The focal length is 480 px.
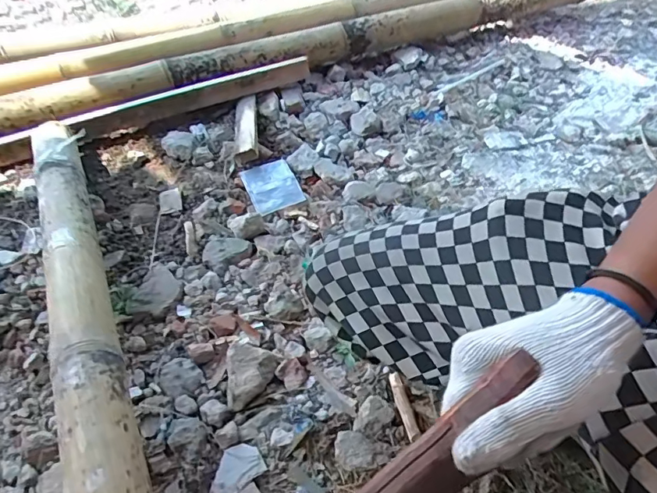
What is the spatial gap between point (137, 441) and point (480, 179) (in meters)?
0.797

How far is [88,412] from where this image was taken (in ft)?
1.709

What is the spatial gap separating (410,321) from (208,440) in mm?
350

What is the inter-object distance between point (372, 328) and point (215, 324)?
339mm

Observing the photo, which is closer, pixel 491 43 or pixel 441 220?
pixel 441 220

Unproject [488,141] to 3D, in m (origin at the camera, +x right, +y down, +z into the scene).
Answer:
(0.361, -0.238, 1.080)

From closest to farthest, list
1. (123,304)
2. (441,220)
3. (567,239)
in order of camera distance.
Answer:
(567,239)
(441,220)
(123,304)

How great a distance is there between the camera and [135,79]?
3.464ft

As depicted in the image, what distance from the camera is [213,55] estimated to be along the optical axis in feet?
3.718

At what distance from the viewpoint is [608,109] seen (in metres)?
1.169

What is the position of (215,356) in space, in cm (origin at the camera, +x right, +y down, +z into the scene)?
(-17.6, 17.2, 74.3)

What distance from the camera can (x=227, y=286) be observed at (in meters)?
0.832

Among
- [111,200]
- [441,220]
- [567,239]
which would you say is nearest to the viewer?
[567,239]

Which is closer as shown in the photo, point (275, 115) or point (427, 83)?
point (275, 115)

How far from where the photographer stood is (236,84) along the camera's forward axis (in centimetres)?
113.8

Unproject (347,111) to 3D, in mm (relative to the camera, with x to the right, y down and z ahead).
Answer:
(47, -335, 1180)

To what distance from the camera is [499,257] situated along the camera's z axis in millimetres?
454

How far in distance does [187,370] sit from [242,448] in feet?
0.493

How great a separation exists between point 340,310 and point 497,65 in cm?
105.8

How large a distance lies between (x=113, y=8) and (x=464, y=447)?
1.771 metres

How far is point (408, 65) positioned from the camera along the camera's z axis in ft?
4.333

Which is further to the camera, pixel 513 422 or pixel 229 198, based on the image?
pixel 229 198

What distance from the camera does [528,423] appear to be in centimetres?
26.4
